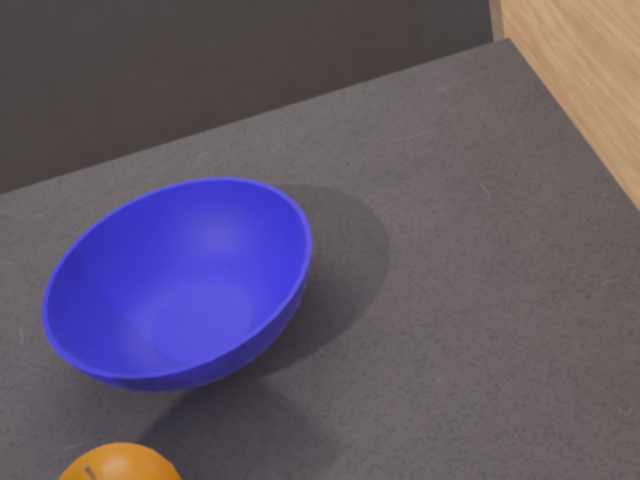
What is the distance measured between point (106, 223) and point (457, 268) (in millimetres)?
227

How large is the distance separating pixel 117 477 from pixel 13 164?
509mm

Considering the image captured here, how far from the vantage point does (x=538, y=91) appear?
68.2 centimetres

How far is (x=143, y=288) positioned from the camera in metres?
0.605

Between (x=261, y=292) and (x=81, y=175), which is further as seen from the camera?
(x=81, y=175)

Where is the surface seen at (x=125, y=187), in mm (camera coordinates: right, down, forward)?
(-150, -41, 714)

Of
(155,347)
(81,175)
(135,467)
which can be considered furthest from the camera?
(81,175)

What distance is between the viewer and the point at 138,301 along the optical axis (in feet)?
1.968

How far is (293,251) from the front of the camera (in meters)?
0.571

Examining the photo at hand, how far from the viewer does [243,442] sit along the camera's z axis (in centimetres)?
50.8

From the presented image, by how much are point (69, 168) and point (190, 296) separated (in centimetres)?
33.9

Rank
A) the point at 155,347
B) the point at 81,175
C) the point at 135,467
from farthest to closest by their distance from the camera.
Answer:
the point at 81,175
the point at 155,347
the point at 135,467

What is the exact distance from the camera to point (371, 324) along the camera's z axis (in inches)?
21.65

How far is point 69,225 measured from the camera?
2.277 feet

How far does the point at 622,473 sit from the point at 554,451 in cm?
3.4

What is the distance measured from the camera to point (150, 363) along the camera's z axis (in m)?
0.561

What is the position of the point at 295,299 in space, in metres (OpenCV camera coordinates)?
(-0.014, 0.033, 0.513)

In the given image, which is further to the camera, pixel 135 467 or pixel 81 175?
pixel 81 175

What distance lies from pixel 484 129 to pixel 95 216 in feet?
0.968

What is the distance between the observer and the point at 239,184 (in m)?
0.596

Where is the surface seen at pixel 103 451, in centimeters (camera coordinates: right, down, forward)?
(-10.5, 10.3, 44.9)

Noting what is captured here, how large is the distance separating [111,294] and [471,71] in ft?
1.075
